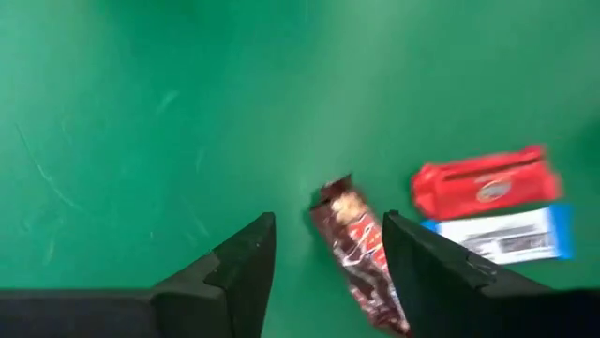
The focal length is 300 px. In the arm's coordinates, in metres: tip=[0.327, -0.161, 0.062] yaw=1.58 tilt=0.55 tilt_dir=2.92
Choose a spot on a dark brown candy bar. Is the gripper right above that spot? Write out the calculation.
Dark brown candy bar: at (356, 253)
Where the gripper would land: (304, 226)
Offset right in the image: about 0.024 m
Offset up in the image: about -0.014 m
Image right, in the arm's axes = (cos(yaw), sin(yaw)) = (cos(1.58), sin(1.58)) = (-0.009, 1.000)
Image up, in the arm's axes = (-sin(yaw), cos(yaw)) = (-1.000, -0.009)
Move = offset right * image right + offset up * image up = 0.024 * (-0.009, 1.000) + (-0.014) * (-1.000, -0.009) = (0.014, 0.024) m
Goal = tip + move = (0.327, -0.161) + (0.014, 0.024) = (0.341, -0.137) m
Distance to move = sqrt(0.014^2 + 0.024^2) = 0.028 m
Lined up (within 0.02 m)? 0.028 >= 0.02, so no
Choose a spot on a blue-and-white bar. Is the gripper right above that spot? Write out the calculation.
Blue-and-white bar: at (495, 234)
Where the gripper would land: (304, 226)
Offset right in the image: about 0.110 m
Offset up in the image: about -0.005 m
Image right, in the arm's axes = (cos(yaw), sin(yaw)) = (cos(1.58), sin(1.58)) = (-0.009, 1.000)
Image up, in the arm's axes = (-sin(yaw), cos(yaw)) = (-1.000, -0.009)
Move = offset right * image right + offset up * image up = 0.110 * (-0.009, 1.000) + (-0.005) * (-1.000, -0.009) = (0.004, 0.110) m
Goal = tip + move = (0.327, -0.161) + (0.004, 0.110) = (0.331, -0.051) m
Distance to move = sqrt(0.004^2 + 0.110^2) = 0.110 m
Lined up (within 0.02 m)? 0.110 >= 0.02, so no
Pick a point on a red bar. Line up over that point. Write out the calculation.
Red bar: at (486, 183)
Where the gripper would land: (304, 226)
Offset right in the image: about 0.106 m
Offset up in the image: about 0.024 m
Image right, in the arm's axes = (cos(yaw), sin(yaw)) = (cos(1.58), sin(1.58)) = (-0.009, 1.000)
Image up, in the arm's axes = (-sin(yaw), cos(yaw)) = (-1.000, -0.009)
Move = offset right * image right + offset up * image up = 0.106 * (-0.009, 1.000) + 0.024 * (-1.000, -0.009) = (-0.025, 0.106) m
Goal = tip + move = (0.327, -0.161) + (-0.025, 0.106) = (0.302, -0.055) m
Distance to move = sqrt((-0.025)^2 + 0.106^2) = 0.109 m
Lined up already (within 0.02 m)? 0.109 >= 0.02, so no
